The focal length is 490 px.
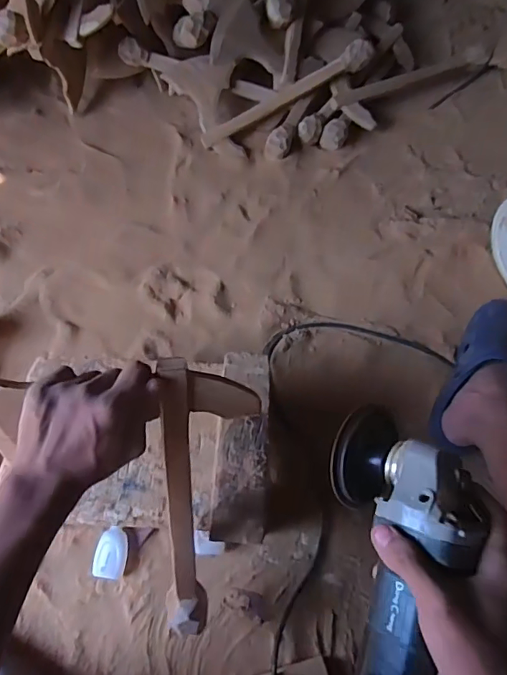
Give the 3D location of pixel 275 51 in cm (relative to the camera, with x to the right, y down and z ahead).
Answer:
(4.3, -56.5, 97.1)

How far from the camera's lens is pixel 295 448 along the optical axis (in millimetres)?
775

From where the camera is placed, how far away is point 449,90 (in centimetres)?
104.7

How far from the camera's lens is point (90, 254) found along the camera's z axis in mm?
907

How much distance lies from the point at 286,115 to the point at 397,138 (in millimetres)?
236

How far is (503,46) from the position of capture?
3.491ft

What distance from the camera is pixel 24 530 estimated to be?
35.4 centimetres

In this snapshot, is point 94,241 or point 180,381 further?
point 94,241

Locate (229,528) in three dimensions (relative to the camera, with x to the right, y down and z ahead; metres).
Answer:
(-0.028, 0.218, 0.558)

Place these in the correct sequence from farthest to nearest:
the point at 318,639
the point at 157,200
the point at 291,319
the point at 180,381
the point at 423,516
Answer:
1. the point at 157,200
2. the point at 291,319
3. the point at 318,639
4. the point at 180,381
5. the point at 423,516

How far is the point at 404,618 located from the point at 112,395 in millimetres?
278

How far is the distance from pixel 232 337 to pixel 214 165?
38.5 cm

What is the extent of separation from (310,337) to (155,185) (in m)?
0.441

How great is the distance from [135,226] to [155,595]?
0.632 metres

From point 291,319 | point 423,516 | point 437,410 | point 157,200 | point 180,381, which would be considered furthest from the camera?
point 157,200

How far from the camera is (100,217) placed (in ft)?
3.072

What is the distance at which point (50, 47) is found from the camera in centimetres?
94.2

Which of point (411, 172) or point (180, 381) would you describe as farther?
point (411, 172)

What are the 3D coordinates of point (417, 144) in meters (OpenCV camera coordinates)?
(0.338, -0.399, 1.023)

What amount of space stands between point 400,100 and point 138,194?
1.891 feet

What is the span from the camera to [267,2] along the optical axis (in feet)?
3.078

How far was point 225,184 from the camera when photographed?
980mm

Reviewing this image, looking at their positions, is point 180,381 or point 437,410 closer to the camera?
point 180,381
